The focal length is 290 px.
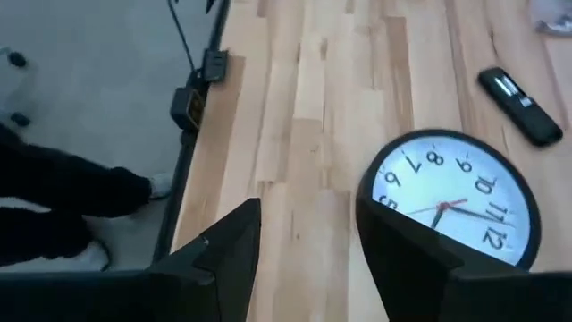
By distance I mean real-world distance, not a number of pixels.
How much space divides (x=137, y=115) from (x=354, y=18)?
130.3 cm

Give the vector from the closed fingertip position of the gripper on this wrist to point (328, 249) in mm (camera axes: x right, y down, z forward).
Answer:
(45, 93, 256)

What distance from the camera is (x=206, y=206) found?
395 mm

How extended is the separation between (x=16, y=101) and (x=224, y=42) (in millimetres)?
1708

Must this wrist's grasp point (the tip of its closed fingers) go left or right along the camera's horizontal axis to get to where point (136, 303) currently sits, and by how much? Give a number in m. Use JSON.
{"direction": "left", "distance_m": 0.028}

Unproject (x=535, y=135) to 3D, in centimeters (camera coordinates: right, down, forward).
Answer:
(34.6, -3.6, 39.4)

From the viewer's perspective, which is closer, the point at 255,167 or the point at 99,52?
the point at 255,167

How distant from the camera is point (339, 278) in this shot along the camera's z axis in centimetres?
35.1

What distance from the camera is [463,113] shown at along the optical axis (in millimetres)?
428

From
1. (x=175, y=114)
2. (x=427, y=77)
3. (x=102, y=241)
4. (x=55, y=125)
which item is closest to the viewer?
(x=175, y=114)

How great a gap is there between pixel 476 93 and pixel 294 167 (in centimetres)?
30.4

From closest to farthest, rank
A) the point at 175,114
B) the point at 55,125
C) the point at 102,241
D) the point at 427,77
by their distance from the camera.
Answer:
1. the point at 175,114
2. the point at 427,77
3. the point at 102,241
4. the point at 55,125

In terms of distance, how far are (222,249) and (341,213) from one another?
1.093ft

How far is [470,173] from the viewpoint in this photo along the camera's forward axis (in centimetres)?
36.9

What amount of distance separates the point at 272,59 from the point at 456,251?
46.6 centimetres

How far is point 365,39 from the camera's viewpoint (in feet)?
1.61

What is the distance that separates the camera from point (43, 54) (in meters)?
1.68

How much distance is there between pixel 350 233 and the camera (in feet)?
1.22

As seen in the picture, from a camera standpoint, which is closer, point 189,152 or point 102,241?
point 189,152

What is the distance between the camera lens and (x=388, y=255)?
0.08 metres

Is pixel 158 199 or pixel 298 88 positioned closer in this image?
pixel 298 88

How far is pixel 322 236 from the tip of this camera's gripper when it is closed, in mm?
276

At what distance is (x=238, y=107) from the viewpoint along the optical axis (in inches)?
17.83

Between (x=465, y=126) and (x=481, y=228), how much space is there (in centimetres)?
15.4

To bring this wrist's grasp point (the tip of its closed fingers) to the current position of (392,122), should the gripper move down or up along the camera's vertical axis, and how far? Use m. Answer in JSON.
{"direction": "up", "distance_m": 0.077}

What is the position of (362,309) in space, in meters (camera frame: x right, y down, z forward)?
(0.092, 0.173, 0.337)

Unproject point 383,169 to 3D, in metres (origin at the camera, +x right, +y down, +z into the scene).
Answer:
(0.129, 0.010, 0.374)
